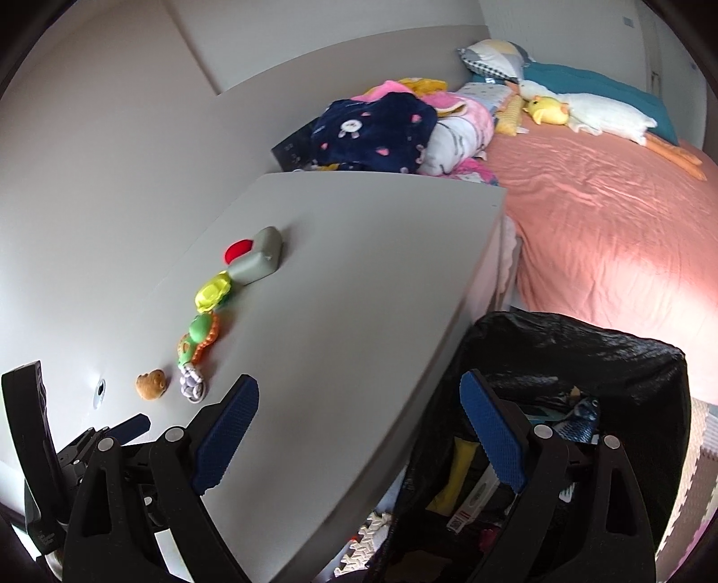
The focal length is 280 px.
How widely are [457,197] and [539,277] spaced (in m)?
0.524

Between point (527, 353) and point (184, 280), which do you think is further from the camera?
point (184, 280)

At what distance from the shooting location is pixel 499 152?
29.90 inches

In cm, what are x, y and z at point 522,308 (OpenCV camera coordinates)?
(51.4, 2.3, 76.9)

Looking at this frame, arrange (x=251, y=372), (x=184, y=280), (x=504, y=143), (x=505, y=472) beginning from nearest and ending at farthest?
(x=505, y=472), (x=251, y=372), (x=184, y=280), (x=504, y=143)

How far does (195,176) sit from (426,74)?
3.402 ft

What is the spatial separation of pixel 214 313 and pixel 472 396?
277mm

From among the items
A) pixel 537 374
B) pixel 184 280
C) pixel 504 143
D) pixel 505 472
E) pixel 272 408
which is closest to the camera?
pixel 505 472

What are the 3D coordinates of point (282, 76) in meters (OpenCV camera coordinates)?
(-0.177, -0.508, 0.446)

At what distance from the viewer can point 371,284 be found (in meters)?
0.252

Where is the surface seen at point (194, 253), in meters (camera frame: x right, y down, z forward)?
(-0.300, -0.087, 0.430)

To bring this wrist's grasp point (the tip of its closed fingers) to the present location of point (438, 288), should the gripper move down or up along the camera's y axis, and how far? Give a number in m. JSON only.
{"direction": "up", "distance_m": 0.048}

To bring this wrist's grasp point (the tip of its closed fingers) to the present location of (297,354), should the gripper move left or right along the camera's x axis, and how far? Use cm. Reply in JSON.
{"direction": "left", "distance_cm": 5.6}

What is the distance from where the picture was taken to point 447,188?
11.74 inches

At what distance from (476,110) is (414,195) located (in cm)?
64.9

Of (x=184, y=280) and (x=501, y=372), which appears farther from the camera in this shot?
(x=184, y=280)

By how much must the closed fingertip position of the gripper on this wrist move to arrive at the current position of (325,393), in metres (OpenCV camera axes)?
(-0.028, 0.035, 0.076)

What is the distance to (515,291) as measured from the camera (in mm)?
740

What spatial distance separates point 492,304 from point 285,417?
35.0cm

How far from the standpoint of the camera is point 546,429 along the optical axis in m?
0.067

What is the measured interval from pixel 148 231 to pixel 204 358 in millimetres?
301

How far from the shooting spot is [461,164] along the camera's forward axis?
62.9 centimetres

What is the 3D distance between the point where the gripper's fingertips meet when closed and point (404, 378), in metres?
0.074

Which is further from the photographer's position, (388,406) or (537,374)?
(537,374)

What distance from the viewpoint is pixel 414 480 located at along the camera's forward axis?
21.6 cm

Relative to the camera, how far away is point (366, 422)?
18.3 centimetres

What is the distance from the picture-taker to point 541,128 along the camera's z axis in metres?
0.799
